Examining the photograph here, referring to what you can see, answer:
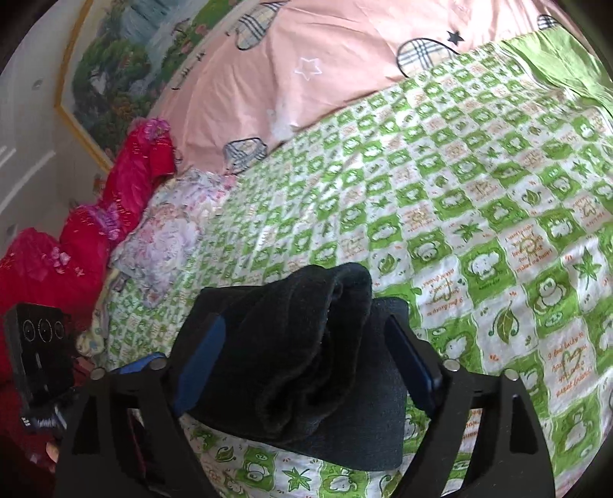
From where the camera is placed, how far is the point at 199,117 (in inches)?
21.81

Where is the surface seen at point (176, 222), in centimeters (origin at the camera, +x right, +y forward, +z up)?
(-36.7, 60.4, 8.6)

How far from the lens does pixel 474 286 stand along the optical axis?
138mm

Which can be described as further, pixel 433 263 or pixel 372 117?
pixel 372 117

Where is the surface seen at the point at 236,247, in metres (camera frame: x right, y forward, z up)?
(-0.132, 0.447, 0.010)

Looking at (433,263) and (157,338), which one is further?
(157,338)

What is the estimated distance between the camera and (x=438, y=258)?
17.4 cm

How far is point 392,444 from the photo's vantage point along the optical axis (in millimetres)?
98

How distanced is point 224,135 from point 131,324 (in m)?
0.594

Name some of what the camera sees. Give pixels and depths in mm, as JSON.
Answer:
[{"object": "green-and-white checked sheet", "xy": [478, 199], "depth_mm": 180}]

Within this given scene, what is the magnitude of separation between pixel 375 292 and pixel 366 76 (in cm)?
46.8

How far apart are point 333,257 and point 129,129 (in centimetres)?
130.0

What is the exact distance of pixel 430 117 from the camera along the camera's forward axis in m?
0.312

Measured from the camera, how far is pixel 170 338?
0.388 m

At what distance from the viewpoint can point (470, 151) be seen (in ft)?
0.729

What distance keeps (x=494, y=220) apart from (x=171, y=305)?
1.940 feet

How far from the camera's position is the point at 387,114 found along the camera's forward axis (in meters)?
0.375

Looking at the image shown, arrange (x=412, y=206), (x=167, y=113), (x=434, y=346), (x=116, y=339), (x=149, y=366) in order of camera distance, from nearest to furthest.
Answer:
(x=149, y=366)
(x=434, y=346)
(x=412, y=206)
(x=116, y=339)
(x=167, y=113)
